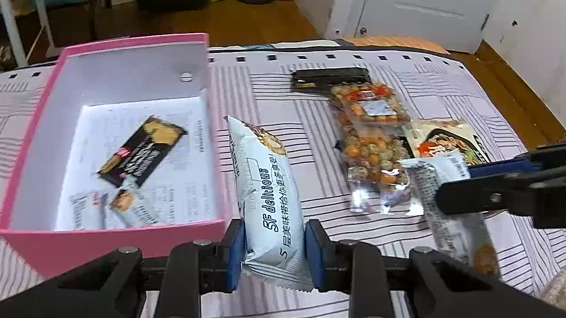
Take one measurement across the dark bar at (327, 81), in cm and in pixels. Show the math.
True size ≈ 12.5 cm
Opposite edges: (291, 83), (371, 80)
Size in pixels = sqrt((371 - 291)^2 + (83 - 80)^2) = 80 px
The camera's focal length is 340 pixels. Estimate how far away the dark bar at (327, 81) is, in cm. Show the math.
Distance from the camera = focal length * true size / size in pixels = 340 * 12.5 / 80 = 53.1 cm
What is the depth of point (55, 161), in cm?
35.7
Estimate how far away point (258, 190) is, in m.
0.157
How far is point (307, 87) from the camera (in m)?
0.528
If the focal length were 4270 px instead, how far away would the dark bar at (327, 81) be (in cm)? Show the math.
Distance from the camera = focal length * true size / size in pixels = 4270 * 12.5 / 80 = 667.2 cm
